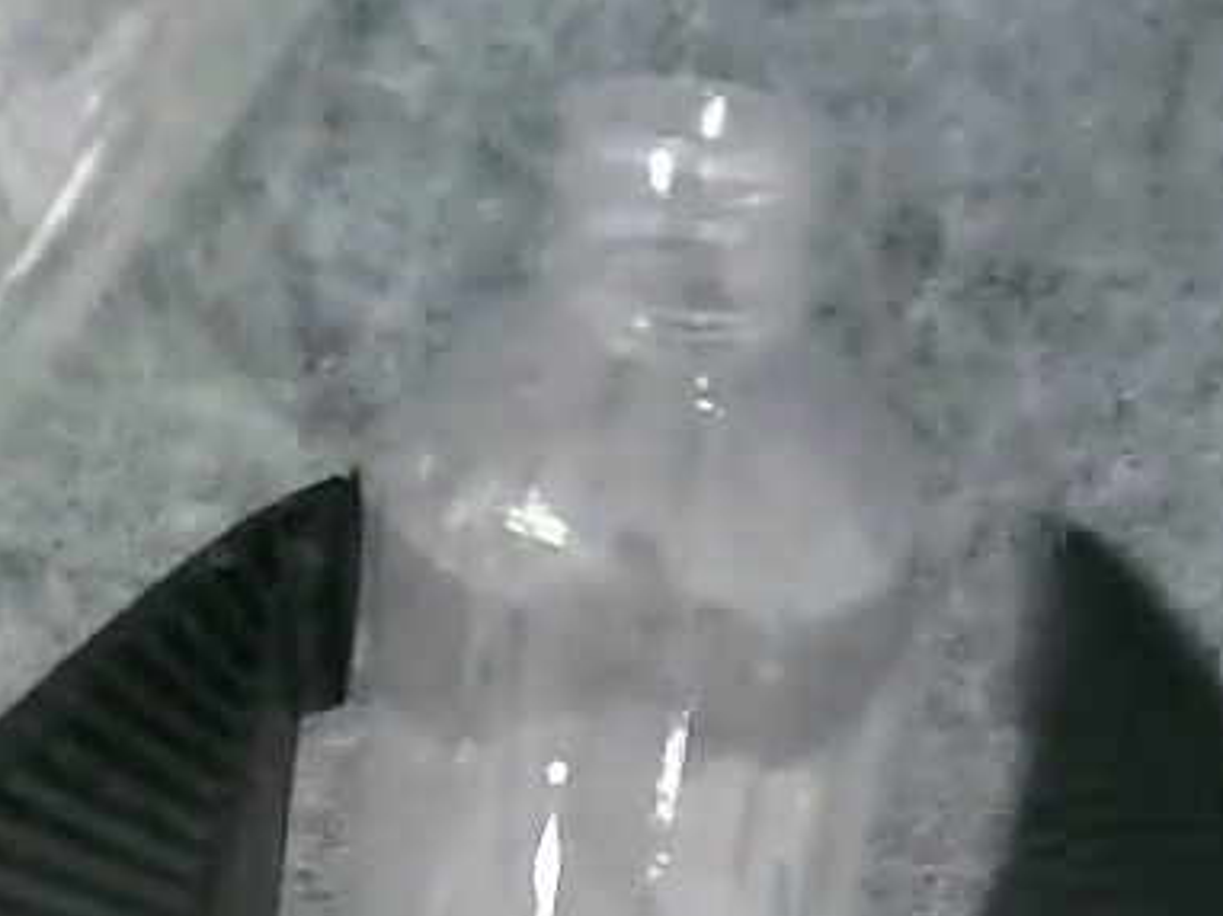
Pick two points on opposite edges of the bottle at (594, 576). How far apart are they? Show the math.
True size ≈ 5.1 cm
Edges: (369, 569), (910, 586)
Size in the image = √((910 − 369)² + (586 − 569)²) = 541 px
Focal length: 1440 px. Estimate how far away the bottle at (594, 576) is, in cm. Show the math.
Depth = focal length × true size / size in the image = 1440 × 5.1 / 541 = 13.6 cm
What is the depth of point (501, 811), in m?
0.138
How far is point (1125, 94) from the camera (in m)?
0.128
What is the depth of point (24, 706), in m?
0.101
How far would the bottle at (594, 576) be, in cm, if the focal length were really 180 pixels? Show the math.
Depth = focal length × true size / size in the image = 180 × 5.1 / 541 = 1.7 cm
